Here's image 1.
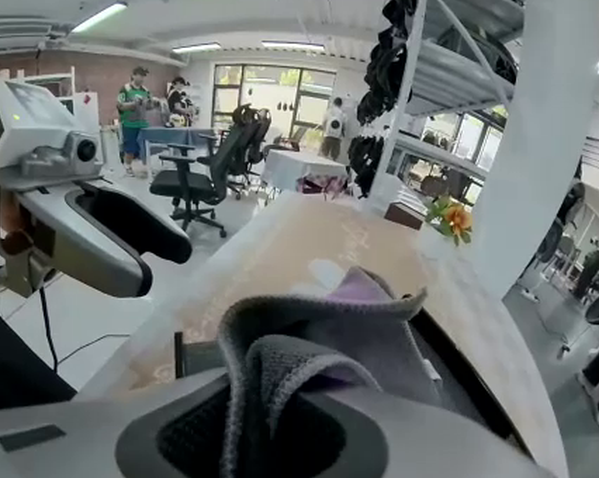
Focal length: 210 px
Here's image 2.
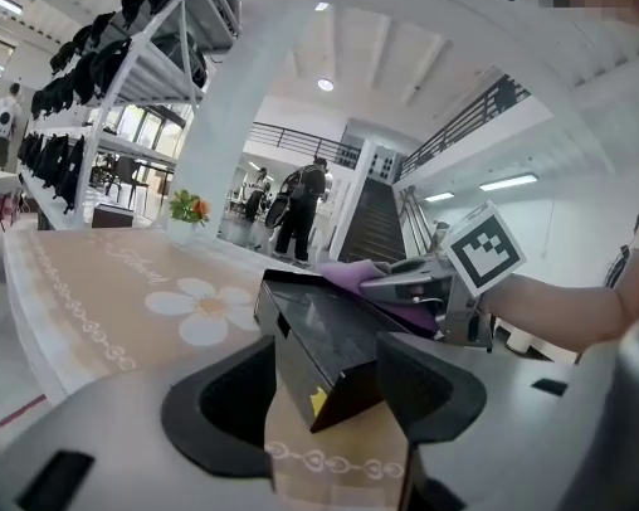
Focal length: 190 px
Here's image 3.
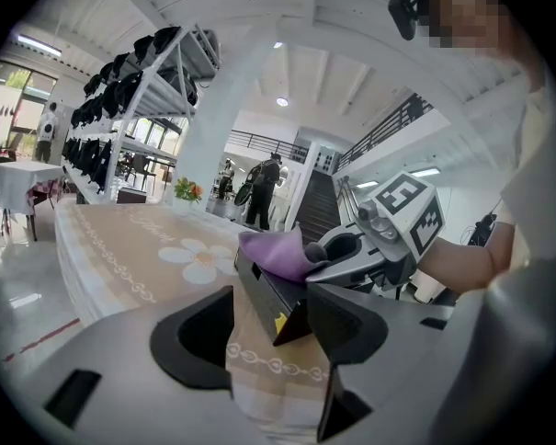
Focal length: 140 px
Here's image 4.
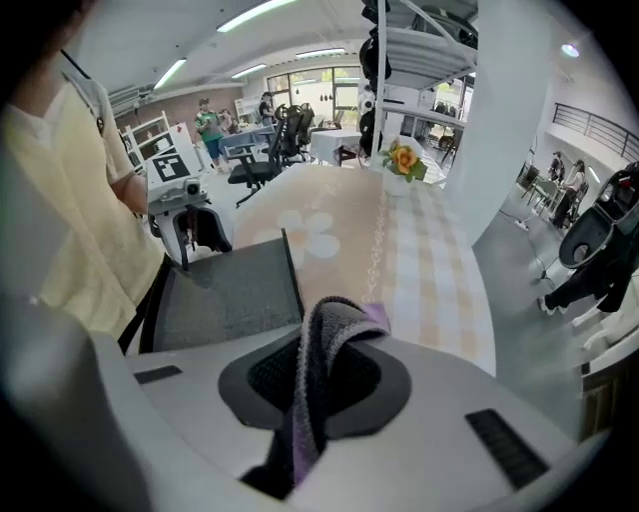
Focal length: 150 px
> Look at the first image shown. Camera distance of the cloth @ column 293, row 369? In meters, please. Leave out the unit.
0.078
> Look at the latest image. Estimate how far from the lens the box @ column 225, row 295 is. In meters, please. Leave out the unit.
0.154
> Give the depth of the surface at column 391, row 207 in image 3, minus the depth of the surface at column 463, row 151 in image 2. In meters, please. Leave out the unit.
-2.251
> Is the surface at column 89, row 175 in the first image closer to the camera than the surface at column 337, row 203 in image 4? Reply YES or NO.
YES.
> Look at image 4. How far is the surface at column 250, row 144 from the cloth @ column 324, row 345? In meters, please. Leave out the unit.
2.197
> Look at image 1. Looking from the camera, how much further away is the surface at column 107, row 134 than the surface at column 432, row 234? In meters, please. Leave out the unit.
2.370
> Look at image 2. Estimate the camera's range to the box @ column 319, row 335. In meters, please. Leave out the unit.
0.189
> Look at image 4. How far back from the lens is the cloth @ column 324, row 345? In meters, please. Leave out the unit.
0.082
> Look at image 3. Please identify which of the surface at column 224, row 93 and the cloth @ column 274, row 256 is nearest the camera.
cloth @ column 274, row 256
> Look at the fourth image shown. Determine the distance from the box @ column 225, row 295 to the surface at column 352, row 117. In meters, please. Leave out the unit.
5.303
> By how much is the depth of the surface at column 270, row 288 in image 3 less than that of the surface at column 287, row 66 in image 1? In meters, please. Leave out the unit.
4.087
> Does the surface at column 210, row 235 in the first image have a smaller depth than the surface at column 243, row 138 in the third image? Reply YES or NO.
YES.
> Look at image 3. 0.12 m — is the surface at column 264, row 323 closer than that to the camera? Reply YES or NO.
NO.
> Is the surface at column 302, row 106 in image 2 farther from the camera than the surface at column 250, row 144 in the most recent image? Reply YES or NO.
YES.
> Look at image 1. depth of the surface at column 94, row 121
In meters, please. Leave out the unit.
2.620
